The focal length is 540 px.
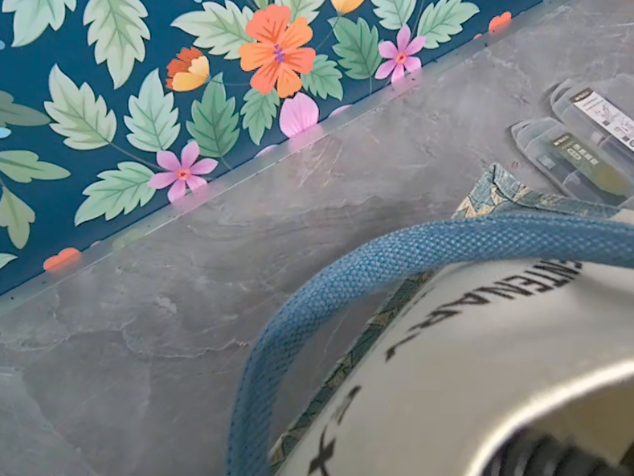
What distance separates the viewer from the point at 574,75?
507mm

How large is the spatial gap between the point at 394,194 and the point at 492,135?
4.30 inches

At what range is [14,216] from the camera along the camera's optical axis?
0.48m

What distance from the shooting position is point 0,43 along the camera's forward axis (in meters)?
0.40

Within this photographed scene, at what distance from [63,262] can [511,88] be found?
1.470 feet

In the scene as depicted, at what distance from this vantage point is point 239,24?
0.46 metres

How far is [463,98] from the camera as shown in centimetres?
52.4

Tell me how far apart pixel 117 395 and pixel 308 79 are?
301 mm

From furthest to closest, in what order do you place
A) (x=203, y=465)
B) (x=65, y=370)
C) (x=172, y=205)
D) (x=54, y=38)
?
(x=172, y=205) → (x=65, y=370) → (x=54, y=38) → (x=203, y=465)

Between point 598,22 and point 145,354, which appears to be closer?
point 145,354

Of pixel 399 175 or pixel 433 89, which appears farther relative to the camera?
pixel 433 89

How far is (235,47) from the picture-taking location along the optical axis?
47.3 centimetres

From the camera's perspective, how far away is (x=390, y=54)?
1.768 ft

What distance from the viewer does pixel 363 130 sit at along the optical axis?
53.1 cm

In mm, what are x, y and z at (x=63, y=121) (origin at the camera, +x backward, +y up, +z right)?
(-452, 86, -193)

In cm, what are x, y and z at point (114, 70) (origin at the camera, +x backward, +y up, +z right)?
(-44.5, 12.3, -15.4)

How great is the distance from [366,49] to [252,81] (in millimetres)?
116
